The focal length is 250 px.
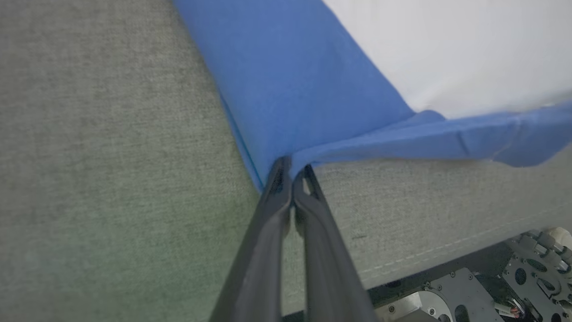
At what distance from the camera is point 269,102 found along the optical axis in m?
0.111

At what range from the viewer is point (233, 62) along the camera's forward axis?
10.4 centimetres

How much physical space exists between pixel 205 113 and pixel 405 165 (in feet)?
0.363

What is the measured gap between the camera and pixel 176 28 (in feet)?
0.312

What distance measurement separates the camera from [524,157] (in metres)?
0.163

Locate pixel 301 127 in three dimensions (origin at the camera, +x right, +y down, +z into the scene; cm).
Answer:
(0.7, -1.6, 11.7)

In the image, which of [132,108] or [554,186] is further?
[554,186]

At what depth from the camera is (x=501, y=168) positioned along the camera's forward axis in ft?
0.534

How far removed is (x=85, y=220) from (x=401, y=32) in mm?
170

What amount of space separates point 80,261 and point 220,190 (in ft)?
0.194

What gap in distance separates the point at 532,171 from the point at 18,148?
29.1cm

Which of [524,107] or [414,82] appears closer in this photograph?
[414,82]

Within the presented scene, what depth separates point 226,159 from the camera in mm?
106

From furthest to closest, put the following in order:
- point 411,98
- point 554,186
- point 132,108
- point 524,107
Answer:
1. point 554,186
2. point 524,107
3. point 411,98
4. point 132,108

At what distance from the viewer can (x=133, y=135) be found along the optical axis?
3.61 inches

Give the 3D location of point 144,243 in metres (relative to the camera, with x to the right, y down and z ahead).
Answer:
(-0.058, 0.034, 0.100)

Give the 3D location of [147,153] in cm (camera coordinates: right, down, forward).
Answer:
(-5.5, -0.3, 9.5)

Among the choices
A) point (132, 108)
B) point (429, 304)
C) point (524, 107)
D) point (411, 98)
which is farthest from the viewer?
point (429, 304)

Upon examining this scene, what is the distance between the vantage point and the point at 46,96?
84 mm

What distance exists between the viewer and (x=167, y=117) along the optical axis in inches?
3.77

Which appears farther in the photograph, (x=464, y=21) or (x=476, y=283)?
(x=476, y=283)

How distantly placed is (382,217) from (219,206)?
3.43 inches

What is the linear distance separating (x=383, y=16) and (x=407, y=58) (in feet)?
0.085
